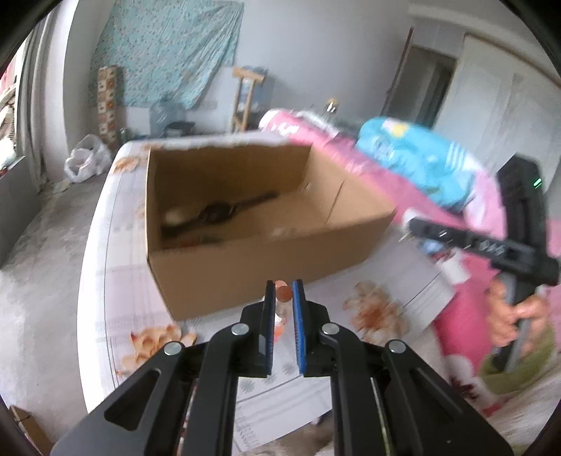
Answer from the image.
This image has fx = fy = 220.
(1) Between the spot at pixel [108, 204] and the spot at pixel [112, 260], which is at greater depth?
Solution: the spot at pixel [108, 204]
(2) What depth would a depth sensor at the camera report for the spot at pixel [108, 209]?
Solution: 301 mm
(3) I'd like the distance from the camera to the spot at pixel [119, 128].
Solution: 1369 mm
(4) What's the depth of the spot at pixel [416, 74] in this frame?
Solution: 2036 mm
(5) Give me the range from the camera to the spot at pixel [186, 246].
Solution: 284 mm
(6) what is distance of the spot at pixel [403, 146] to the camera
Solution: 716 mm
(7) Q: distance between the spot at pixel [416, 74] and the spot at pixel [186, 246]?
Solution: 3692 mm
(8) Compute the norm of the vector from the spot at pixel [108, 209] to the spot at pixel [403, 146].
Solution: 963 mm
